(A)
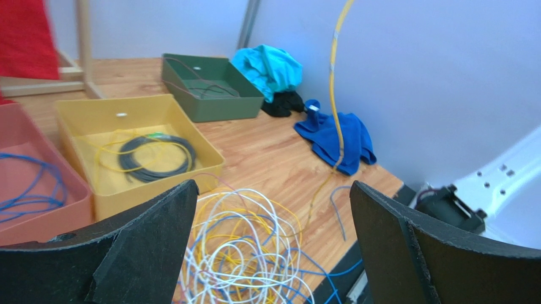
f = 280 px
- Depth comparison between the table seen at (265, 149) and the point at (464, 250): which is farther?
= table seen at (265, 149)
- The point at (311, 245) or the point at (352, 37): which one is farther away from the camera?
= point at (352, 37)
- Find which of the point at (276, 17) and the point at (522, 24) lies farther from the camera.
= point at (276, 17)
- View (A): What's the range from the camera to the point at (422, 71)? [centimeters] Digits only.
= 62.7
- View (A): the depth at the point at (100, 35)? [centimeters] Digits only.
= 63.5
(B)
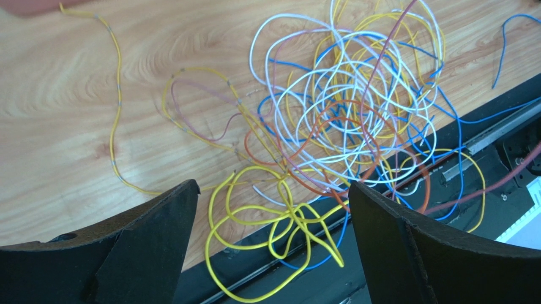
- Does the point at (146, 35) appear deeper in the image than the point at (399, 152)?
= No
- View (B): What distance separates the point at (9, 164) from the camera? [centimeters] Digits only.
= 19.5
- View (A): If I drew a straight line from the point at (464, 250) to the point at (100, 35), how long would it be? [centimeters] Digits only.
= 79.0
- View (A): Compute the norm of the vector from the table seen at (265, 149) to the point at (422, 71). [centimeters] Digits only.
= 40.6
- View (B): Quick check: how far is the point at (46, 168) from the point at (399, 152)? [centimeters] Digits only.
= 32.8
